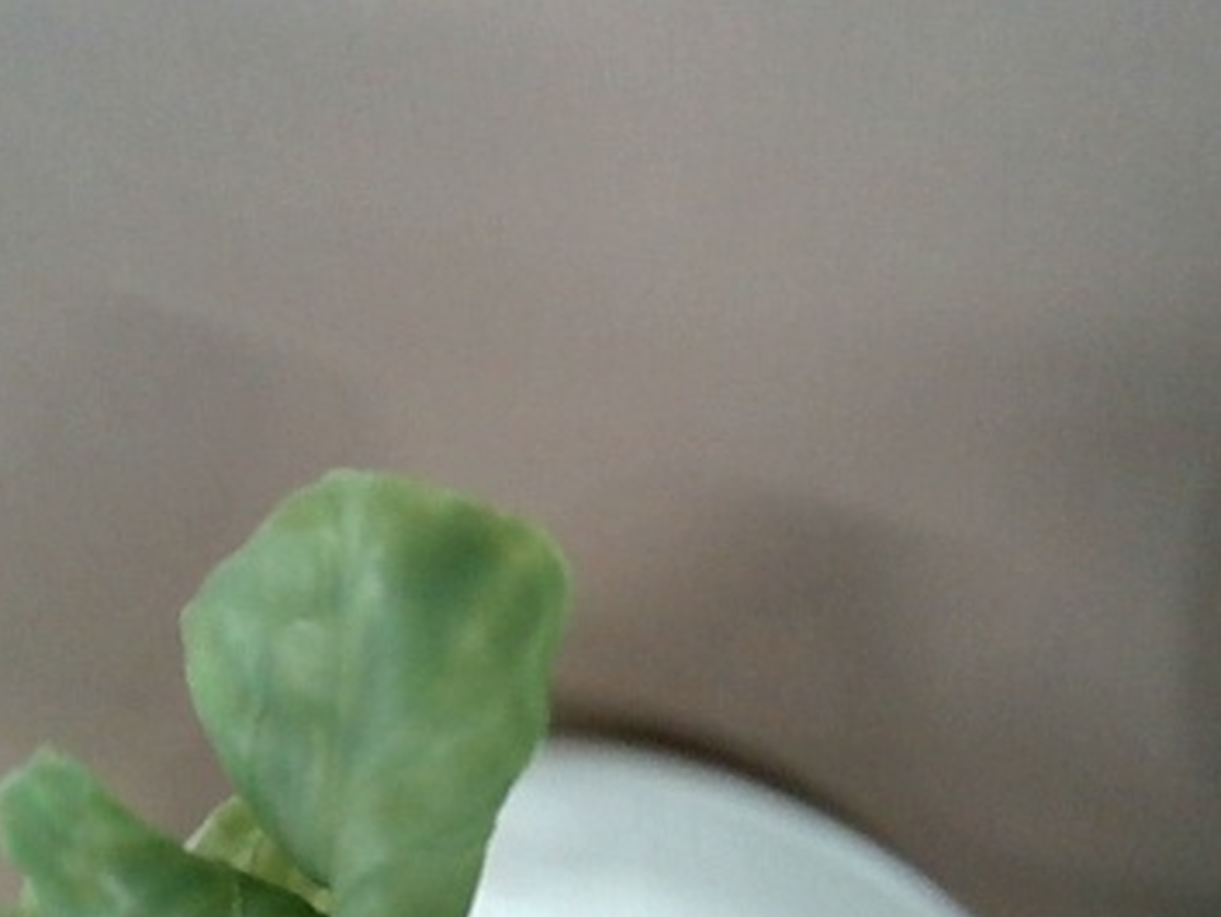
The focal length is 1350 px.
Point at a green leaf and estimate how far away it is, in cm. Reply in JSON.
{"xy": [371, 648], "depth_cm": 14.8}
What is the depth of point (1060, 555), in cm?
20.7
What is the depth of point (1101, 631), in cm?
21.0
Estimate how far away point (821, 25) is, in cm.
18.6
